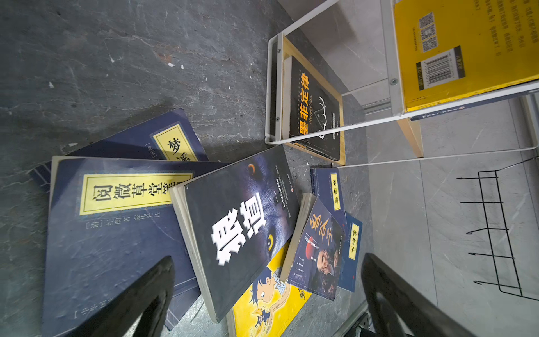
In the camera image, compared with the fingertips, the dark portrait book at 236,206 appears higher.
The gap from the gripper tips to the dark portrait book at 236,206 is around 14.6 centimetres.
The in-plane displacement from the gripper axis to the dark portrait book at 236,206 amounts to 3.8 centimetres to the left and 6.6 centimetres down.
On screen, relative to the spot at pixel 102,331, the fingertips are higher.
